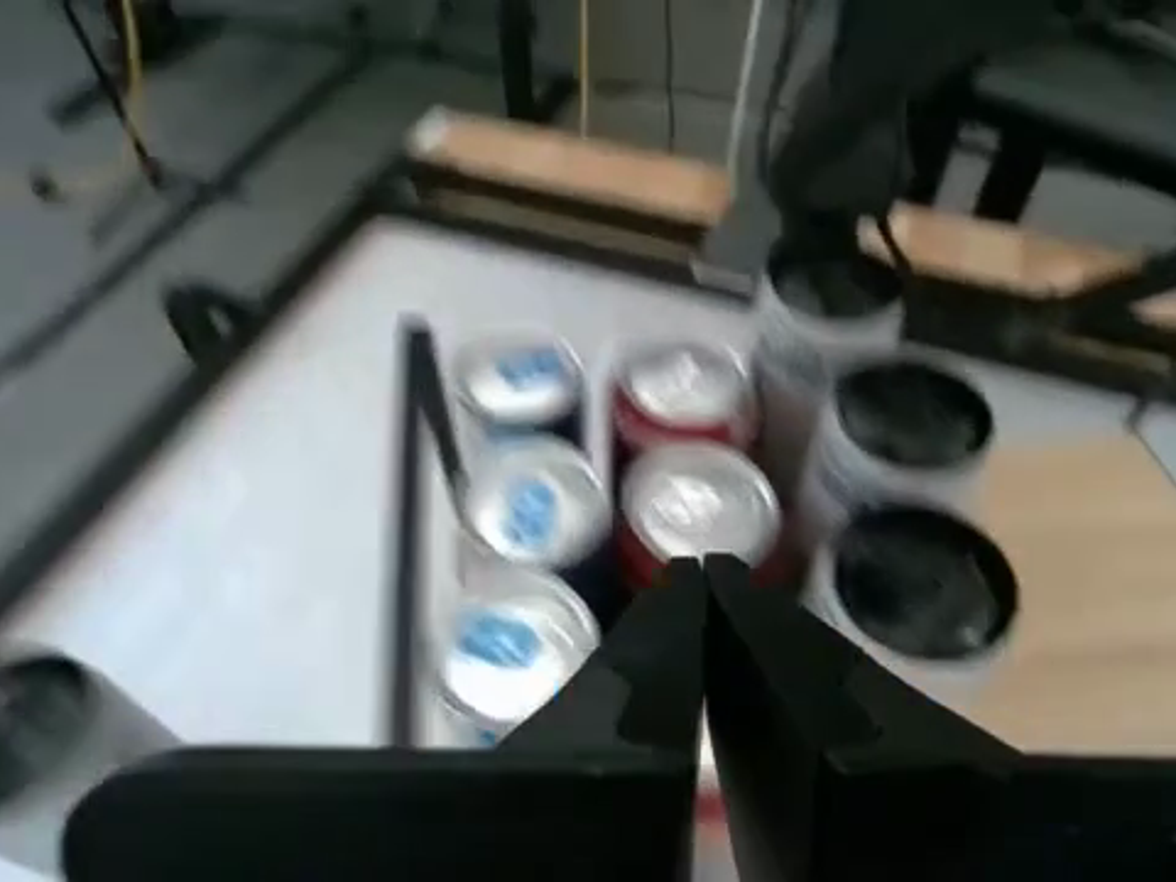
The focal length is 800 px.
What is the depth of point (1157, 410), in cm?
54.1
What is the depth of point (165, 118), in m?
2.346
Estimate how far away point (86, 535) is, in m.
0.466
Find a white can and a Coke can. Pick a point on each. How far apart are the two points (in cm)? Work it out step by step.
White can: pixel (902, 437), depth ~ 26.5 cm
Coke can: pixel (701, 510), depth ~ 28.1 cm
Gap in the image plane ~ 7.0 cm
Depth gap = 28.1 - 26.5 = 1.6 cm
Total distance = sqrt(gap in the image plane**2 + depth gap**2) = sqrt(7.0**2 + 1.6**2) = 7.2 cm
